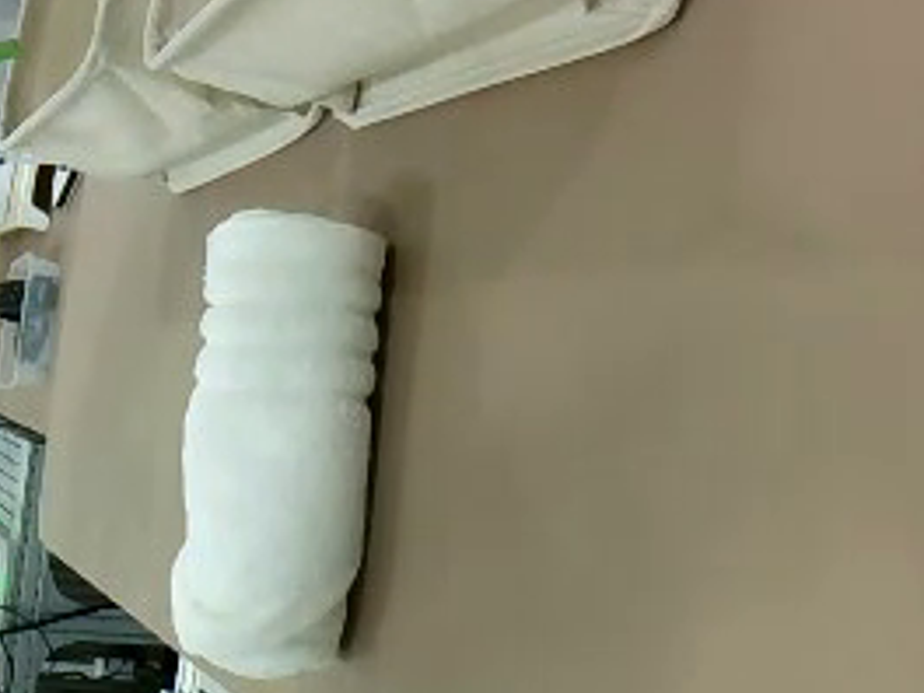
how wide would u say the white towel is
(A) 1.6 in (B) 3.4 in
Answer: (B) 3.4 in
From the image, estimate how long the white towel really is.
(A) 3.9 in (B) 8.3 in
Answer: (B) 8.3 in
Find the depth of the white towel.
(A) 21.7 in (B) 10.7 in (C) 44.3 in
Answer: (A) 21.7 in
